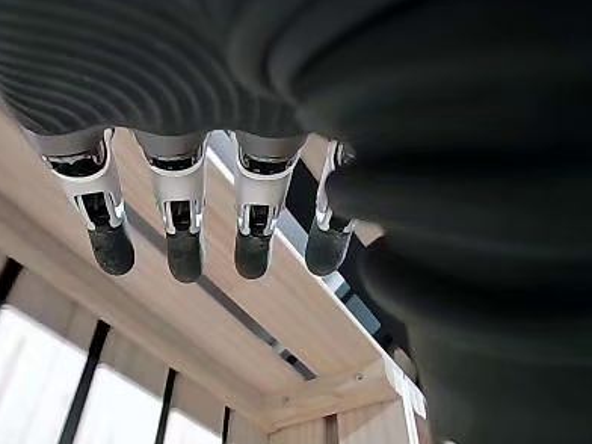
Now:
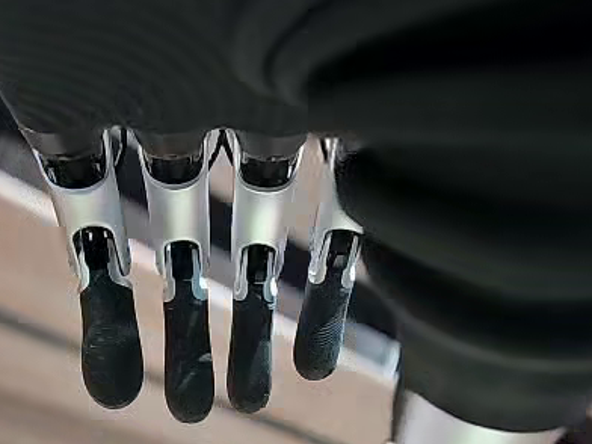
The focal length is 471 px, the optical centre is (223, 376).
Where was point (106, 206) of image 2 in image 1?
moved
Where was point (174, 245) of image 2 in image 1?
moved
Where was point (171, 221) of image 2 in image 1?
moved
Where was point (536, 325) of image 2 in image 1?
on the gripper
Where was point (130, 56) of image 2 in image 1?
on the gripper
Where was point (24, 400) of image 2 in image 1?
out of view
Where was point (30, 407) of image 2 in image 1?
out of view
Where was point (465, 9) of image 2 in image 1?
on the gripper
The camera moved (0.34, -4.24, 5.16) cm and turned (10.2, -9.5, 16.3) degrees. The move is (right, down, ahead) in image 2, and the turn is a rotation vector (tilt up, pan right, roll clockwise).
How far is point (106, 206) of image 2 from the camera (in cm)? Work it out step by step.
In image 1: it moved, so can't triangulate
Estimated depth ~ 11.0 cm
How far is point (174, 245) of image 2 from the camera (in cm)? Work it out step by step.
In image 1: it moved, so can't triangulate
Estimated depth ~ 13.3 cm
